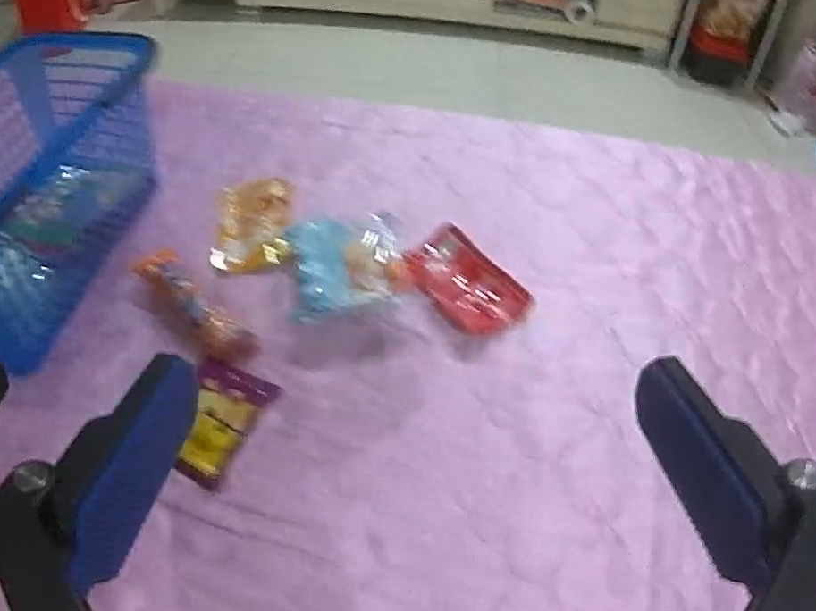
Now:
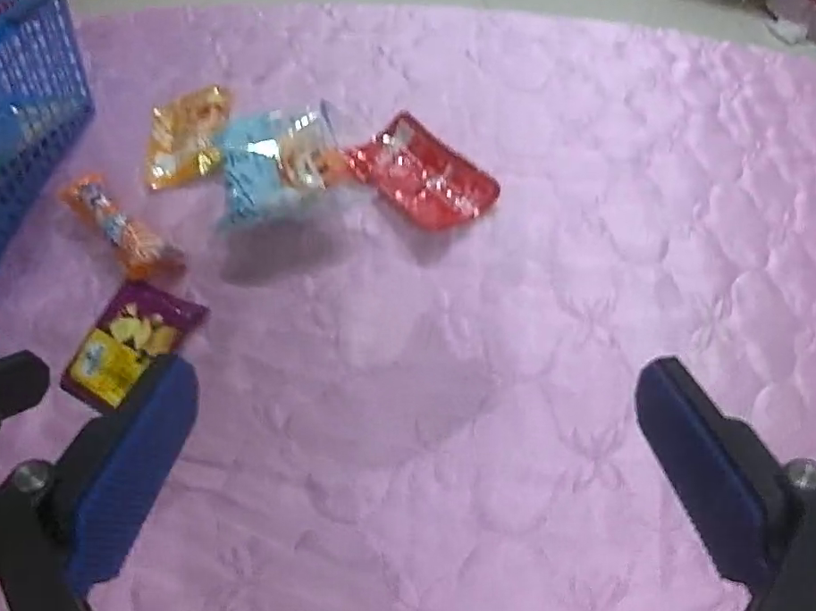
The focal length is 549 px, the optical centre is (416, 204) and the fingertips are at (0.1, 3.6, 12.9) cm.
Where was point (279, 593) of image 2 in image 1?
out of view
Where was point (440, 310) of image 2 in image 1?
[478, 400]
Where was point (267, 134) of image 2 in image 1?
[337, 239]
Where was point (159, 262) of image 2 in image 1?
[237, 344]
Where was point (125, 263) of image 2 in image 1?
[206, 343]
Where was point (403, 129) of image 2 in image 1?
[449, 238]
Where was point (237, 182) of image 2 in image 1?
[310, 280]
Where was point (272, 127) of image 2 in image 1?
[341, 233]
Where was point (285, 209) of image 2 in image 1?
[352, 308]
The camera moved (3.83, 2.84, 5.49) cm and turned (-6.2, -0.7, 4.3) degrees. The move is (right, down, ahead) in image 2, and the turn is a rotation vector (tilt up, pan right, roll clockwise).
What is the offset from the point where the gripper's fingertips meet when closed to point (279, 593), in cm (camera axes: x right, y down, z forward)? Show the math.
Same point in image 1: out of view, so can't triangulate
Depth by eye: about 18.1 cm
Right of the camera: about -5.7 cm
Down from the camera: about 16.3 cm
Offset = (right, down, depth) - fingertips = (-5.7, 16.3, 18.1) - (0.1, 3.6, 12.9) = (-5.8, 12.7, 5.2) cm
Between the fingers? no
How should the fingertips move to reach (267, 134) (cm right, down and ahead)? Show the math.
Same point in image 1: (337, 239)
Lens distortion: small
Corrected for the turn = (337, 239) rotated by (6.2, 0.7, -4.3) degrees = (345, 185)
Disparity in x = 345 - 267 = 78 px
Pixels from centre = 345 - 416 = -71 px
Depth = (focal length * move right - pixels from centre * move ahead) / disparity = (549 * 3.83 - (-71) * 5.49) / 78 = (2102.67 - (-389.79)) / 78 = 2492.46 / 78 = 32.0 cm
Right of the camera: about -8.9 cm
Down from the camera: about -4.2 cm
Offset = (right, down, depth) - fingertips = (-8.9, -4.2, 32.0) - (0.1, 3.6, 12.9) = (-9.0, -7.8, 19.1) cm
Between the fingers? no
